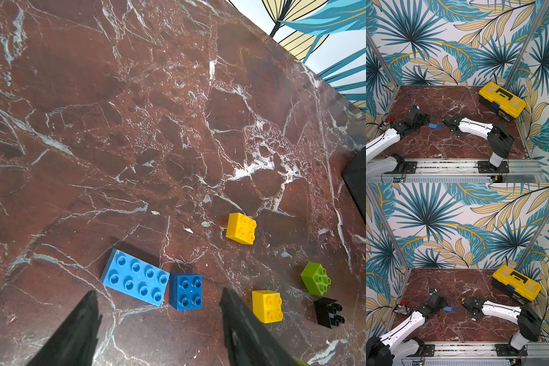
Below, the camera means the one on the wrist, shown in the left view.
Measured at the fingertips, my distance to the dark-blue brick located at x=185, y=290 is 142 mm.
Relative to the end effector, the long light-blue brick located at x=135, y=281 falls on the left.
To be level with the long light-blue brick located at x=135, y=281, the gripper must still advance 76 mm.
